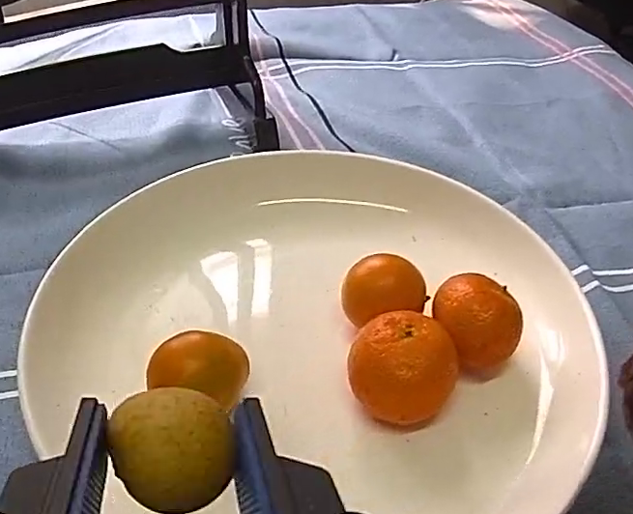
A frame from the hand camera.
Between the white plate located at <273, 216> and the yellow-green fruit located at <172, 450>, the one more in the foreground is the yellow-green fruit.
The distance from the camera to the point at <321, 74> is 20.5 inches.
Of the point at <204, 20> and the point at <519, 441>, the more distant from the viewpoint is the point at <204, 20>.
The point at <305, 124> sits 17.8 inches from the camera.
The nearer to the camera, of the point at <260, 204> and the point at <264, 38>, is the point at <260, 204>.
